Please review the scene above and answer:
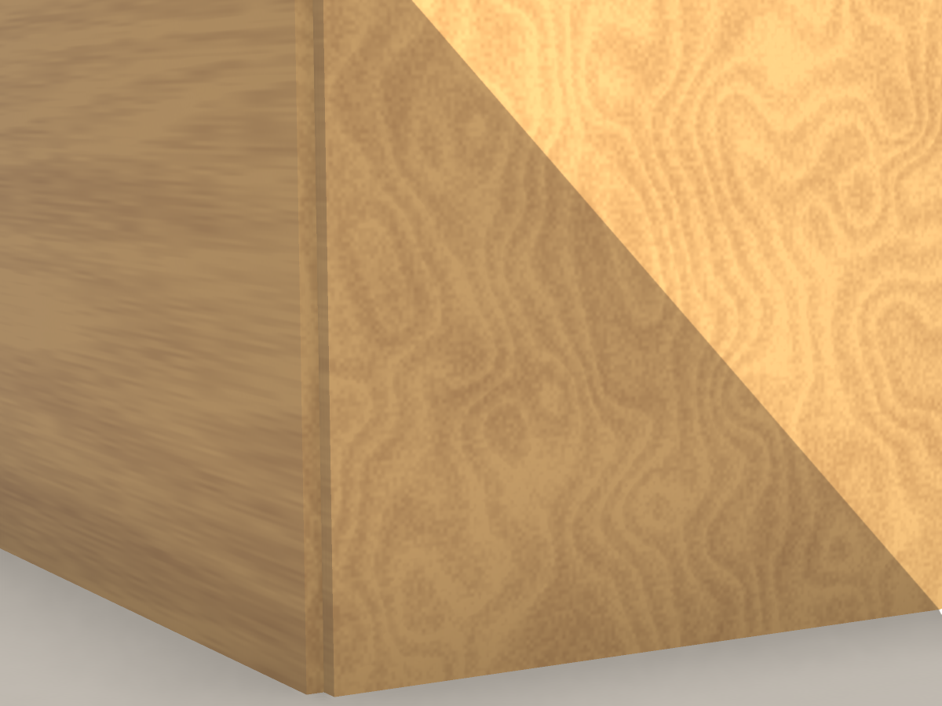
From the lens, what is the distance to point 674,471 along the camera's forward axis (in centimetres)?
46.4

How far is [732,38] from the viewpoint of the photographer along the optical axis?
18.21 inches

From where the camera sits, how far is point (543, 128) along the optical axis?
44.3 centimetres

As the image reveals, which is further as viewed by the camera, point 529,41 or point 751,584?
point 751,584

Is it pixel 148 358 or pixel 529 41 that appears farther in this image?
pixel 148 358

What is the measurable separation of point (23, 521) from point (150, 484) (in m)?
0.082

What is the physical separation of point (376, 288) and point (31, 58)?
0.149 metres

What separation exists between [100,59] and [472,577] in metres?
0.142

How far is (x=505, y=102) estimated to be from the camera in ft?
1.439

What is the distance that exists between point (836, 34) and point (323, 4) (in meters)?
0.113

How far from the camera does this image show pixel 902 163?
486 mm

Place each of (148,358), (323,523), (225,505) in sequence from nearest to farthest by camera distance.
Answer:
1. (323,523)
2. (225,505)
3. (148,358)

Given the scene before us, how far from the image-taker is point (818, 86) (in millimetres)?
474

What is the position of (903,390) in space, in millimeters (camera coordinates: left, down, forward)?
(-88, 8, 491)

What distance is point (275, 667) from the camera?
44.5 cm

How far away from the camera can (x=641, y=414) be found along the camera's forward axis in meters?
0.459

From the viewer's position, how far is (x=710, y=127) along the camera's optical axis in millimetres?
462

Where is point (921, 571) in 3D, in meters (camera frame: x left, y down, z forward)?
(-0.093, 0.045, 0.497)

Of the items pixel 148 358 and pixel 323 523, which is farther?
pixel 148 358

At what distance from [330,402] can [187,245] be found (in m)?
0.060

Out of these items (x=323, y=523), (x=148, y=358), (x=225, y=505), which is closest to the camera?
(x=323, y=523)

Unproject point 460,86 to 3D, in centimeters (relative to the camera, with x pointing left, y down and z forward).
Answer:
(0.2, -4.8, 43.4)

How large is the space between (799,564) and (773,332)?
47 mm
